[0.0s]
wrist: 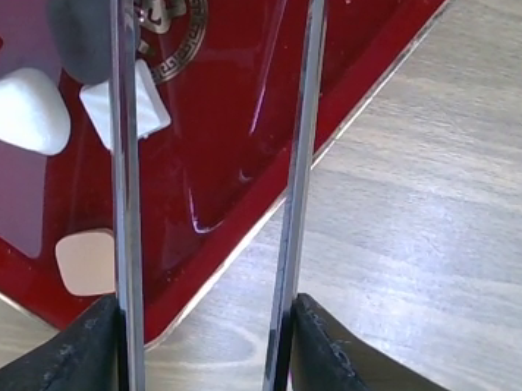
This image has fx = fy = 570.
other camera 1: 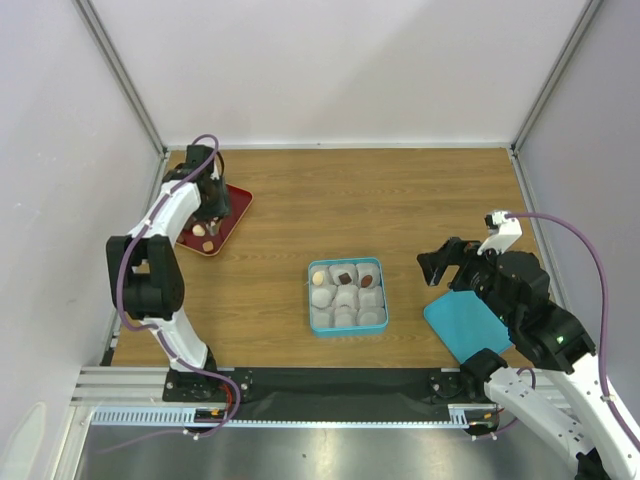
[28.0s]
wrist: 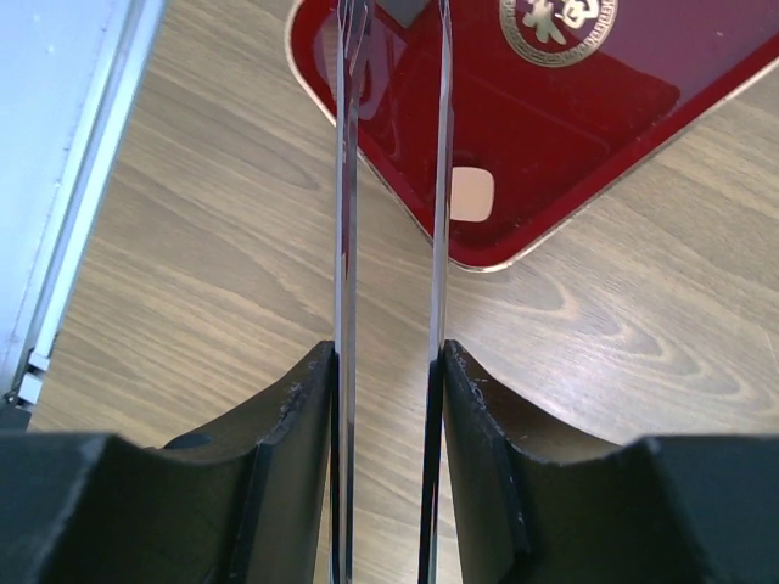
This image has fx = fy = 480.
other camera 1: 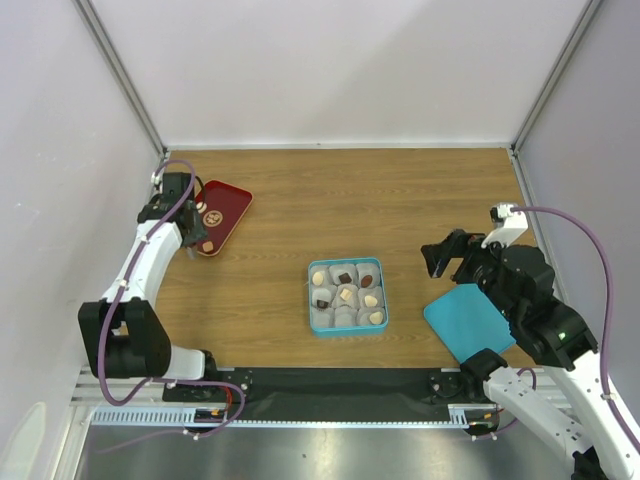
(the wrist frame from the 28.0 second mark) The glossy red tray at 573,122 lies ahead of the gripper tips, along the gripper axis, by 144 mm.
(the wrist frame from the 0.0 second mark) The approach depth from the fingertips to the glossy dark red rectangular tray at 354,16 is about 115 mm.
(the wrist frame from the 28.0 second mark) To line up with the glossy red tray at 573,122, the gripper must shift right.
